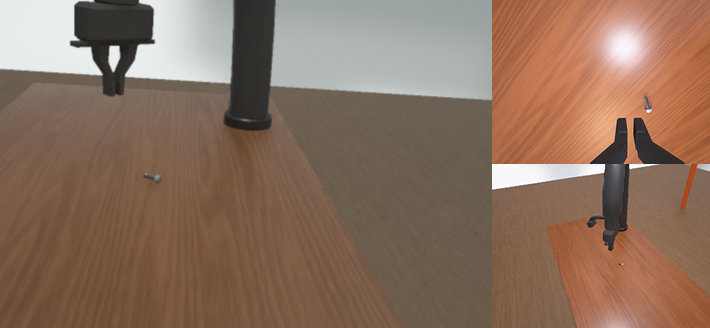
Of point <499, 141> and the bolt at <647, 107>, the one nearer the lens is the bolt at <647, 107>.
The distance between the lens and point <558, 154> is 29.2 cm.
In camera coordinates, point <535, 81> has a depth of 24.7 cm.
The distance between the lens and point <653, 85> is 22.8 cm.
How much farther point <529, 67> is than point <546, 6> from the camera: 3.2 cm.
Point <574, 91> has a depth from the camera of 24.6 cm.
